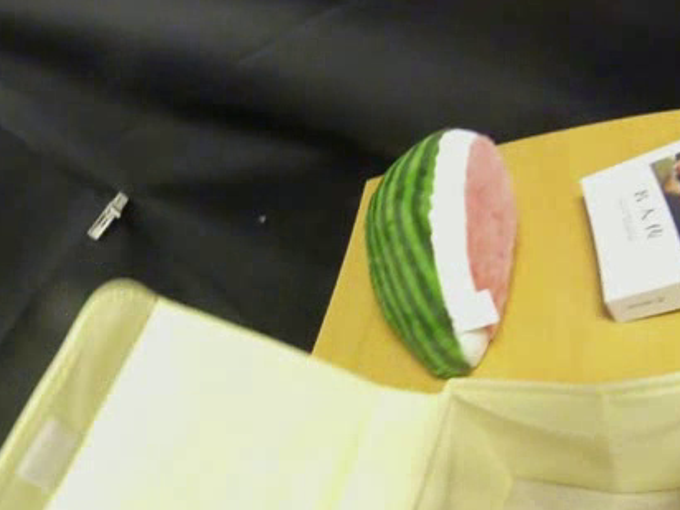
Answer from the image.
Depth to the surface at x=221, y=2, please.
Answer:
67.3 cm from the camera.
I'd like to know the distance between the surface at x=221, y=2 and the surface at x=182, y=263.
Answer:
It's about 54.9 cm.
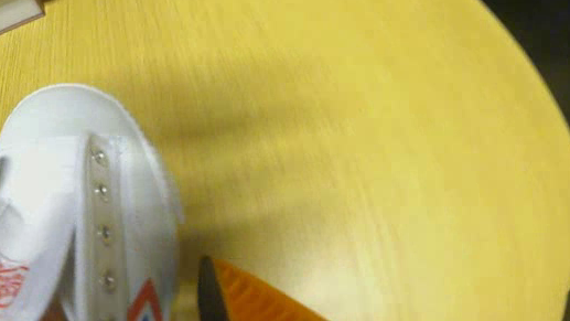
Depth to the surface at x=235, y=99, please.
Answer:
21.2 cm from the camera.
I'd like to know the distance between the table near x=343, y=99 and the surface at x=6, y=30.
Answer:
It's about 27.0 cm.
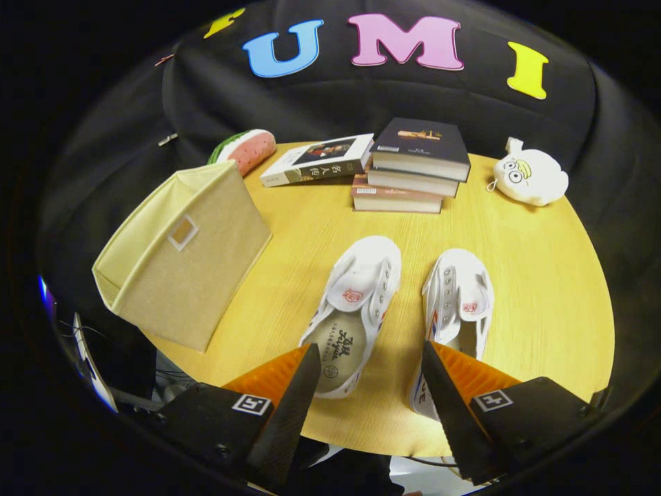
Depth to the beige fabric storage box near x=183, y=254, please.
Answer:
24.2 cm from the camera.
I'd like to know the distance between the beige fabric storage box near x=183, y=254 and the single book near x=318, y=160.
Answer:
It's about 35.3 cm.
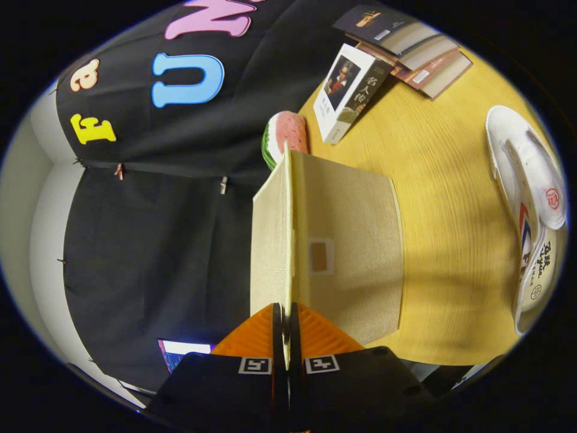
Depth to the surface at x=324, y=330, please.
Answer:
9.7 cm from the camera.
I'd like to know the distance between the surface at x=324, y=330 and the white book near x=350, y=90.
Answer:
It's about 40.1 cm.
